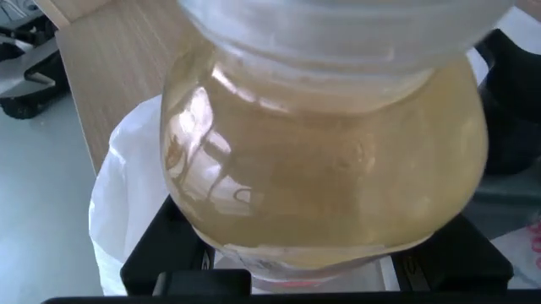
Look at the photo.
the depth at the bag seen at [118, 210]? Round it. Tell me briefly.
That's 16 cm.
Distance of point [525, 113] from the lens? Round it. Tell me briefly.
I'd estimate 9 cm.
Checking: how far is point [173, 30] from my camera right now? Round it. Tell me briefly.
Maybe 38 cm.
Let me know the depth of point [82, 43]. Round it. Tell me briefly.
It's roughly 41 cm from the lens.
